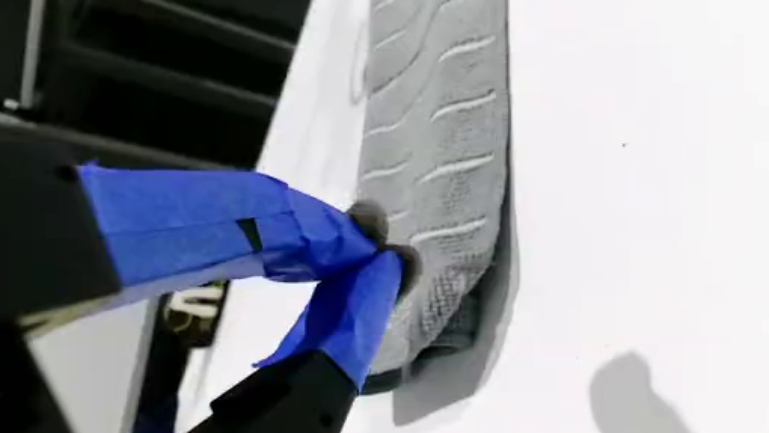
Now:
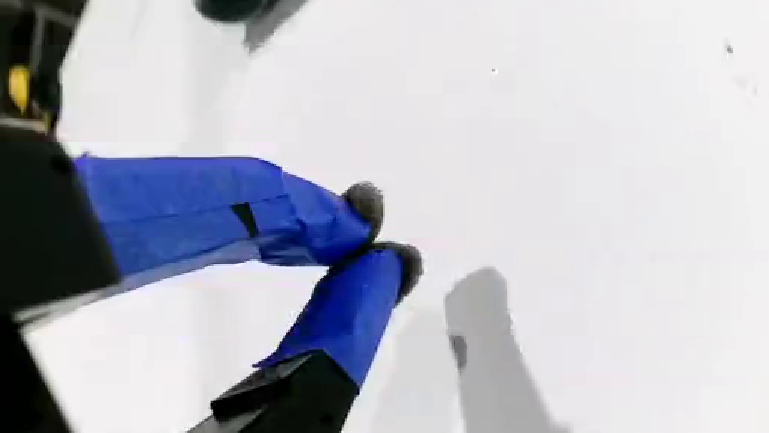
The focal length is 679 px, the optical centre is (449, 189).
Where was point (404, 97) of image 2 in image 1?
[560, 205]
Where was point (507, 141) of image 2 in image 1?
[673, 217]
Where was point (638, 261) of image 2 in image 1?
out of view
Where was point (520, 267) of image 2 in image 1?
[717, 341]
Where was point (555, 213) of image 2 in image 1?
[742, 275]
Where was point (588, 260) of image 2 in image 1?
out of view
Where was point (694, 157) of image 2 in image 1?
out of view
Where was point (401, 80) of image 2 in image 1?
[554, 191]
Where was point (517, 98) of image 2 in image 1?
[674, 174]
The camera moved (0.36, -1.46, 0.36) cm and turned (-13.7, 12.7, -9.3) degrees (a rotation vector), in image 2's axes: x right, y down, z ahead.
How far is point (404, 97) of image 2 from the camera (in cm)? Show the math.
In image 1: (560, 205)
Lens distortion: small
With the camera's turn undone = (560, 205) rotated by (13.7, -12.7, 9.3) degrees = (418, 47)
Shift in y = 47 - 97 = -50 px
Pixels from centre = 47 - 189 = -142 px
Depth = (focal length * move down - pixels from centre * move ahead) / shift = (679 * (-1.46) - (-142) * 0.36) / (-50) = (-991.34 - (-51.12)) / (-50) = -940.22 / (-50) = 18.8 cm
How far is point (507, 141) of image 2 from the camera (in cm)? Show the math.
In image 1: (673, 217)
Lens distortion: small
With the camera's turn undone = (673, 217) rotated by (13.7, -12.7, 9.3) degrees = (523, 78)
Shift in y = 78 - 141 = -63 px
Pixels from centre = 78 - 189 = -111 px
Depth = (focal length * move down - pixels from centre * move ahead) / shift = (679 * (-1.46) - (-111) * 0.36) / (-63) = (-991.34 - (-39.96)) / (-63) = -951.38 / (-63) = 15.1 cm
